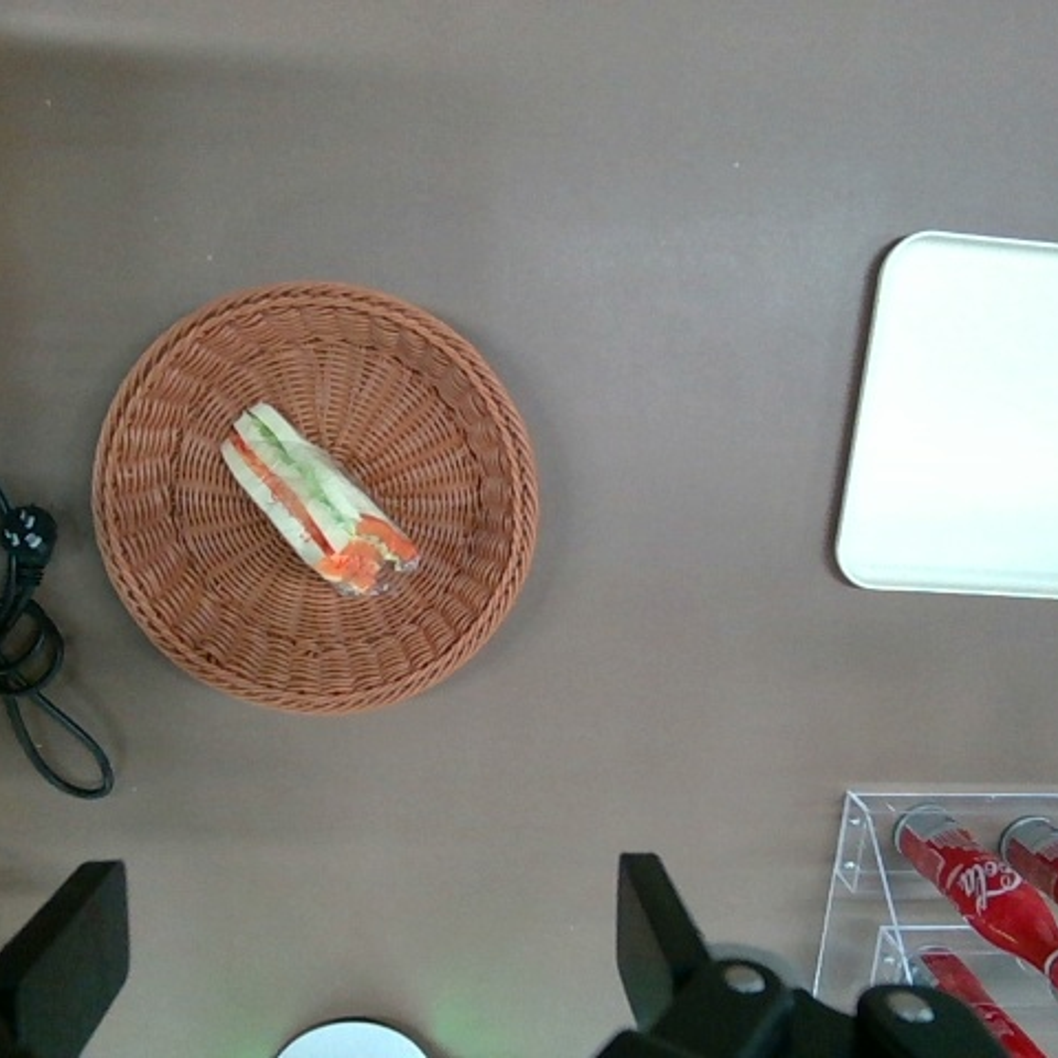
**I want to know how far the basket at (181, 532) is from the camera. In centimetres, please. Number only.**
60.9

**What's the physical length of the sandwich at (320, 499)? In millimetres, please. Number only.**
154

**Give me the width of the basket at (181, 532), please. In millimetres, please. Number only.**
302

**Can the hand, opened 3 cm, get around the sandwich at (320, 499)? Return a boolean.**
False

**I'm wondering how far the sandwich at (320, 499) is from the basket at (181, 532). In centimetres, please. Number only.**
14.5

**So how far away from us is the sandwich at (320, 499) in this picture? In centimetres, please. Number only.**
52.5

